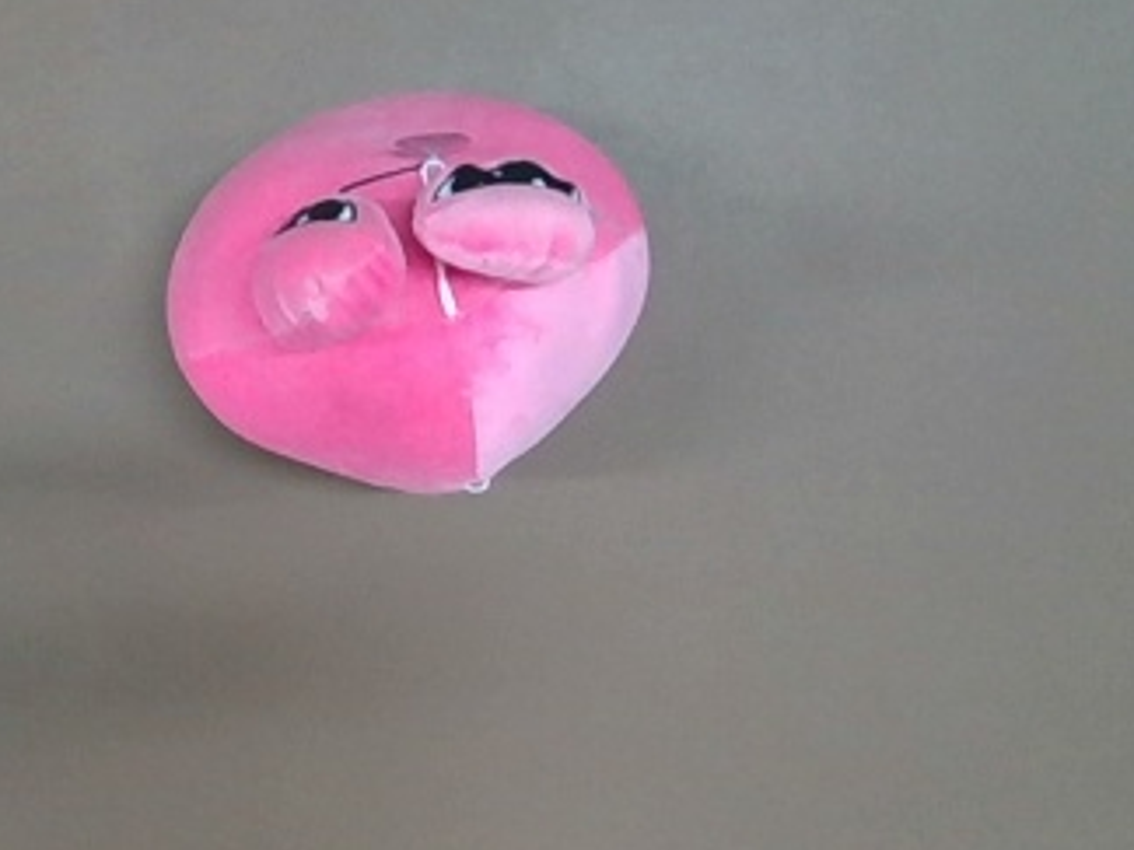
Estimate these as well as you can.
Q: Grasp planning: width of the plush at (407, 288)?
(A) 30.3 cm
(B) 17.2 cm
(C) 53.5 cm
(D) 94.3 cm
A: B
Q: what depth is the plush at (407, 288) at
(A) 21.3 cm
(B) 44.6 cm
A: B
